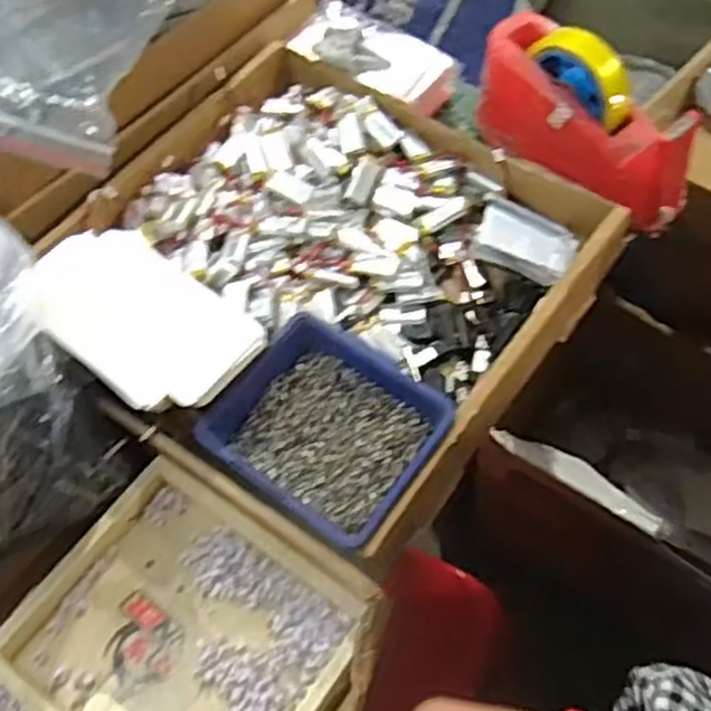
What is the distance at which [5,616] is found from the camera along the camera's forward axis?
556 millimetres

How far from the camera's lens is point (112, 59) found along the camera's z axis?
627 mm

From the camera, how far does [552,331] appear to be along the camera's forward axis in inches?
24.62

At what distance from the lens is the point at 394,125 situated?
2.324 ft

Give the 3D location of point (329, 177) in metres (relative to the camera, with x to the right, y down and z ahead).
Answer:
(-0.022, -0.156, 0.697)

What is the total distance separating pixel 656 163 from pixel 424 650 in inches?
20.11

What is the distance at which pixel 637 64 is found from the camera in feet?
4.381

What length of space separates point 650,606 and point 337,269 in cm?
78.8

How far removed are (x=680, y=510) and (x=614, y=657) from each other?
23.6 cm

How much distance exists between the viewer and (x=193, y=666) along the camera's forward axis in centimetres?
53.4

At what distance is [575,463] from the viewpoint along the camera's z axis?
39.26 inches

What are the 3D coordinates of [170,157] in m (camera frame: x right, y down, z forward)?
(-0.161, -0.176, 0.709)

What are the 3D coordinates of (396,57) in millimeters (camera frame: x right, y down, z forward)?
(40, -286, 758)

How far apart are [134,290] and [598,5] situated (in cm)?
118.0

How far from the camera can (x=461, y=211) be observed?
68.5 centimetres

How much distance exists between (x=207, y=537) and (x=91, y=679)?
111 mm

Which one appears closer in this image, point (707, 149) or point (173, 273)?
point (173, 273)

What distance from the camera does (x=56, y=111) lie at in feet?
1.985

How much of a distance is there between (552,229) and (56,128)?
15.43 inches
